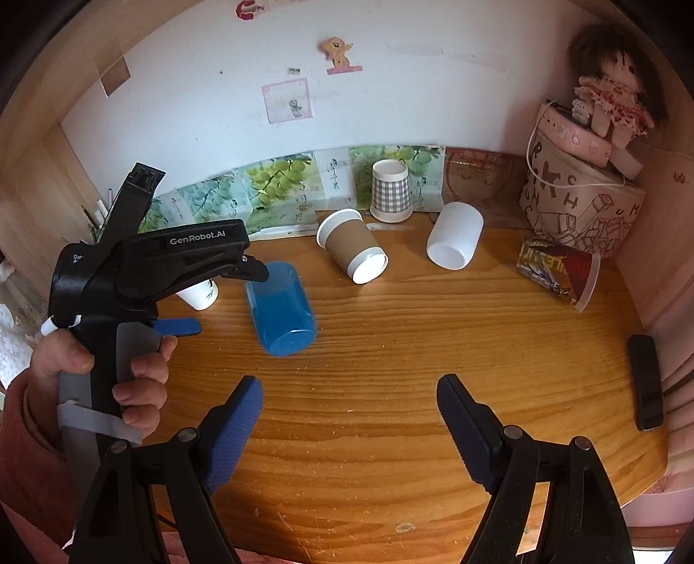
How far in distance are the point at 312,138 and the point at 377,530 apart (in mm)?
525

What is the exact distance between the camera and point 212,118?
31.9 cm

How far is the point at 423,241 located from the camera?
1.255 ft

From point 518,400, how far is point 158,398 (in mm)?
324

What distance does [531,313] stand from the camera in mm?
294

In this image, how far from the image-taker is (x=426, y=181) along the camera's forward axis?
1.367ft

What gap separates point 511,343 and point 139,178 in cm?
39.4

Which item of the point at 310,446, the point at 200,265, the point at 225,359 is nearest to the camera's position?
the point at 200,265

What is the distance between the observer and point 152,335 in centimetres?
13.0

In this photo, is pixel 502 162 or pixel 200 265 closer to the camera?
pixel 200 265

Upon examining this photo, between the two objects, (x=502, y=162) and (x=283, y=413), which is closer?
(x=283, y=413)

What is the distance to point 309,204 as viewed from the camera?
1.541 ft

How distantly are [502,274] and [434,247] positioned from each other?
0.363 feet

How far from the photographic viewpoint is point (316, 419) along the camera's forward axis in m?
0.265

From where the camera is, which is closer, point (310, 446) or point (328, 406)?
point (310, 446)

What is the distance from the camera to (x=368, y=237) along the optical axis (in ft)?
1.050

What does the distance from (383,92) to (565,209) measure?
31.0cm

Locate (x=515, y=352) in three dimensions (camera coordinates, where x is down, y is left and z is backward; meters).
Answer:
(0.055, -0.195, -0.271)

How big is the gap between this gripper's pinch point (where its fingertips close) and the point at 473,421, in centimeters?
6.5

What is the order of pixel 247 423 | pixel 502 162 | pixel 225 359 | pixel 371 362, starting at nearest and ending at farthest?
pixel 247 423 → pixel 371 362 → pixel 225 359 → pixel 502 162

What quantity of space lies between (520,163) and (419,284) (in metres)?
0.304

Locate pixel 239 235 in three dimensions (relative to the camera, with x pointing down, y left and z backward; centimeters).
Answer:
(-4.2, 6.7, -14.6)

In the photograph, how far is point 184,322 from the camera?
0.224 meters

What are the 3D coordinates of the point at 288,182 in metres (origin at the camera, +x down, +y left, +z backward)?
(-0.225, 0.114, -0.442)

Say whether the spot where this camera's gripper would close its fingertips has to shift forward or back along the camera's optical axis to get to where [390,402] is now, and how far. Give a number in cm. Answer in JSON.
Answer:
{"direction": "forward", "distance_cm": 13.6}

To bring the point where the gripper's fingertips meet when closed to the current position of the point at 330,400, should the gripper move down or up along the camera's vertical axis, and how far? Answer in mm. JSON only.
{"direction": "down", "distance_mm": 65}

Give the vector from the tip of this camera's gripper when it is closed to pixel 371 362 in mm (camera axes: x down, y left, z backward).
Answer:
(26, -21, -165)
